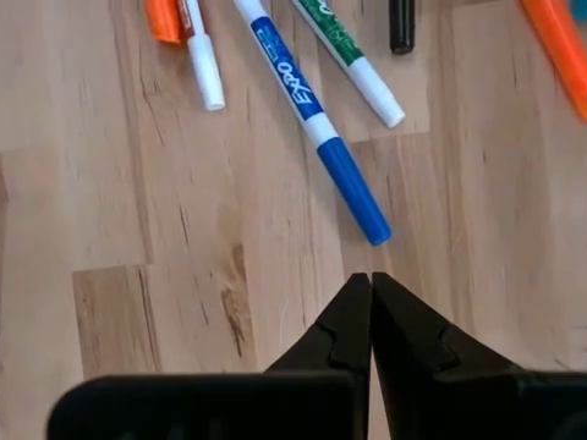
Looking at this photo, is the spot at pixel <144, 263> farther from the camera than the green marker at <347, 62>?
yes
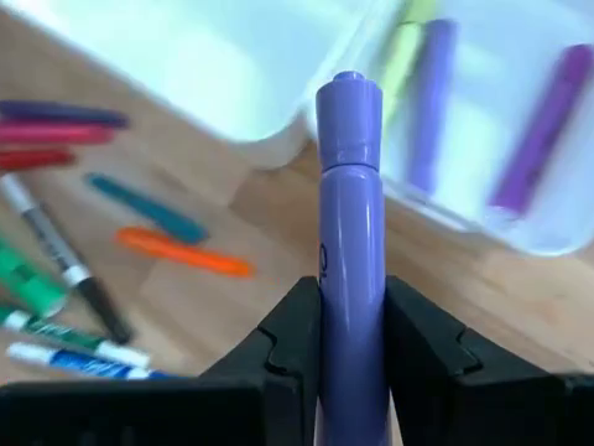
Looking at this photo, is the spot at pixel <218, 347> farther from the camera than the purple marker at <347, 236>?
yes
